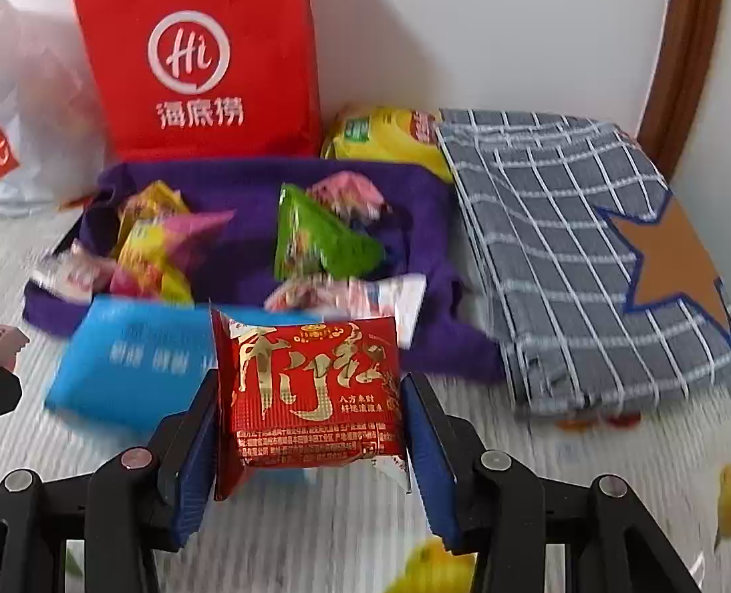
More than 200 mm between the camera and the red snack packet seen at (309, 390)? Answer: no
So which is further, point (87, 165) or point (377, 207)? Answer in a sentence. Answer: Point (87, 165), it's more distant.
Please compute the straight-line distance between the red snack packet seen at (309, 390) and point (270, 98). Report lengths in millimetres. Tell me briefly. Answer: About 324 mm apart.
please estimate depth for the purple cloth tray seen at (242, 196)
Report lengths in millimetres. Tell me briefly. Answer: 389 mm.
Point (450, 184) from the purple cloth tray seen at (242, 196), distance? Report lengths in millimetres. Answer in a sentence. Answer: It's about 208 mm.
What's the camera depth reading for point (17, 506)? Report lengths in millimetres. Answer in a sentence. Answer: It's roughly 49 mm from the lens.
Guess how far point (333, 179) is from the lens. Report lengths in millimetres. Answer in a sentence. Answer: It's roughly 321 mm from the lens.
